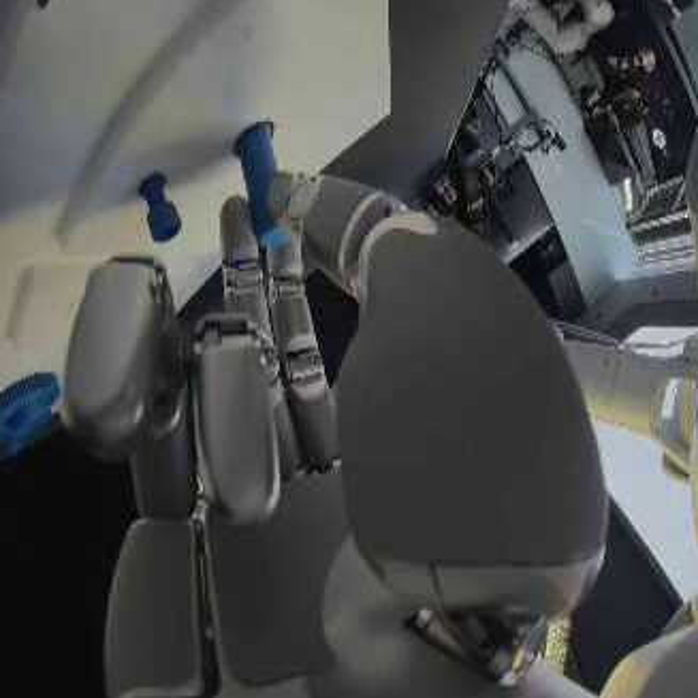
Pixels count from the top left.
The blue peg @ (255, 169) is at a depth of 115 mm.
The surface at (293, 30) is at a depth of 80 mm.
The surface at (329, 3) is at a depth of 77 mm.
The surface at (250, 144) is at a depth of 110 mm.
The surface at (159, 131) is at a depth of 76 mm.
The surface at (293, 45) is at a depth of 86 mm.
